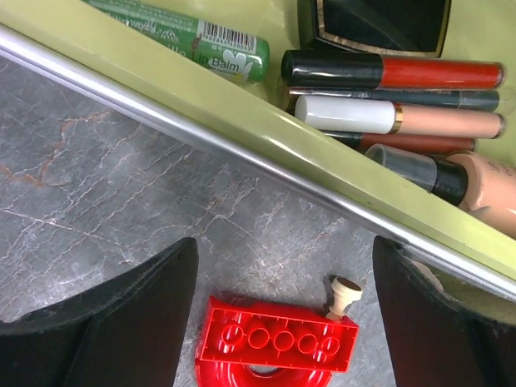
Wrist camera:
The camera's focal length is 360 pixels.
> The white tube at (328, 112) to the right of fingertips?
yes
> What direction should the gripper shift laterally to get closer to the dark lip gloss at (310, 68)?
right
